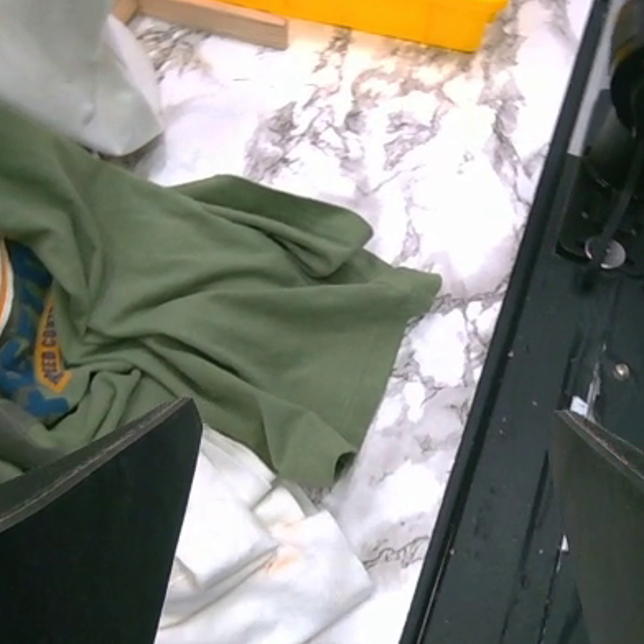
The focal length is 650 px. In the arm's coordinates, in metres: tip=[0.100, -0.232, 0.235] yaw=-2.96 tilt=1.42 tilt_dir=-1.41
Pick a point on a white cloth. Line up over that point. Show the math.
White cloth: pixel (267, 572)
Where the gripper would land: (328, 596)
Error right in the image ≈ -0.032 m
Error up in the image ≈ 0.010 m
Image right, in the arm's axes = (cos(yaw), sin(yaw)) = (cos(-2.96), sin(-2.96)) = (-0.984, -0.181)
Image up, in the arm's axes = (-sin(yaw), cos(yaw)) = (0.181, -0.984)
Move = error right × image right + error up × image up = -0.032 × (-0.984, -0.181) + 0.010 × (0.181, -0.984) = (0.033, -0.004) m
Target = tip + move = (0.100, -0.232) + (0.033, -0.004) = (0.133, -0.236) m
Distance to move = √(0.033² + (-0.004)²) = 0.033 m
Lined up before the move (within 0.02 m)? 0.033 ≥ 0.02, so no
